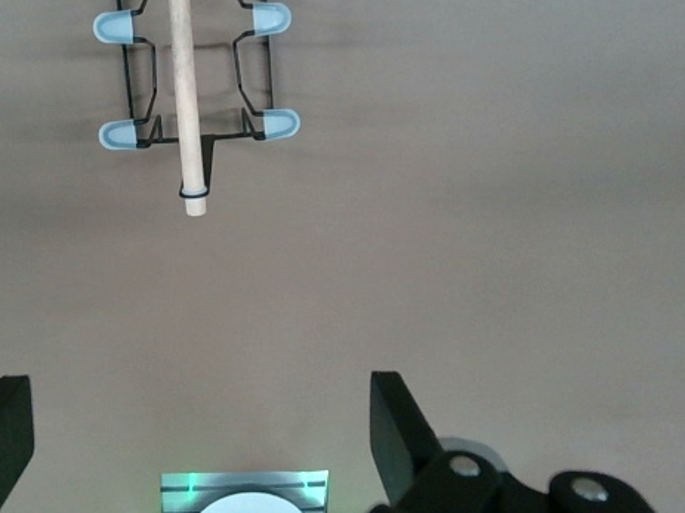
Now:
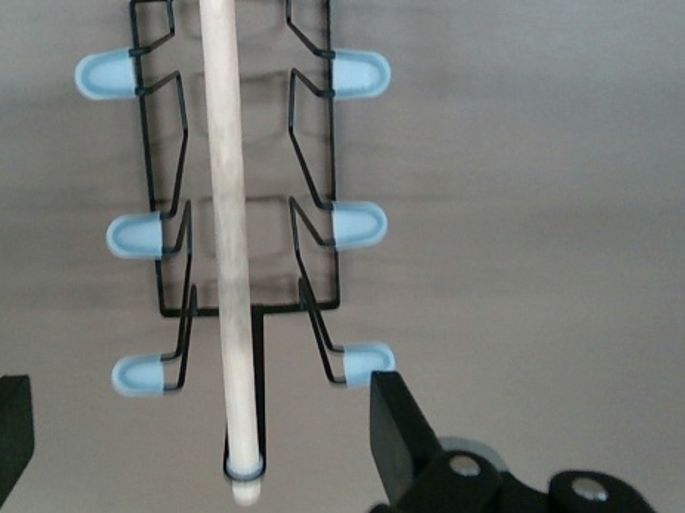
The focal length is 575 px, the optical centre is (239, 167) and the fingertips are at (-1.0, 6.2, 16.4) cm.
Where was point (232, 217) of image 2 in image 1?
out of view
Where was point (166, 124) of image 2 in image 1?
out of view
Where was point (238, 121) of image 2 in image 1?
out of view
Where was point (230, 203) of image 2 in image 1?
out of view
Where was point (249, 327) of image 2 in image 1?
[194, 84]
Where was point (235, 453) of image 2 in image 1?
[187, 178]
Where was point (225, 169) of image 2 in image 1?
out of view
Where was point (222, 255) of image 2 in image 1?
[174, 27]
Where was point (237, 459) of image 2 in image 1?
[188, 182]
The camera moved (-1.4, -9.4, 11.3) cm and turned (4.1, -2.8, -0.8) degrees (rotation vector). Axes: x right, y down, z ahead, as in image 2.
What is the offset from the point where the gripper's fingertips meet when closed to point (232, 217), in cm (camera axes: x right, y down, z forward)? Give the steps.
Same point in image 1: out of view, so can't triangulate
Depth by eye ≈ 23.6 cm
Right of the camera = (x - centre x) × depth / focal length = (232 - 239) × 23.6 / 575 = -0.3 cm
Down from the camera = (y - centre y) × depth / focal length = (217 - 167) × 23.6 / 575 = 2.1 cm
From the fingertips = (right, down, depth) - fingertips = (-0.3, 2.1, 23.6) - (-1.0, 6.2, 16.4) = (0.7, -4.1, 7.2) cm
Between the fingers? no
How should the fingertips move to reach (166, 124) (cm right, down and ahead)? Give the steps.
Same point in image 1: out of view, so can't triangulate
Depth by eye ≈ 39.9 cm
Right of the camera = (x - centre x) × depth / focal length = (166 - 239) × 39.9 / 575 = -5.1 cm
Down from the camera = (y - centre y) × depth / focal length = (124 - 167) × 39.9 / 575 = -3.0 cm
From the fingertips = (right, down, depth) - fingertips = (-5.1, -3.0, 39.9) - (-1.0, 6.2, 16.4) = (-4.1, -9.2, 23.5) cm
Between the fingers? no
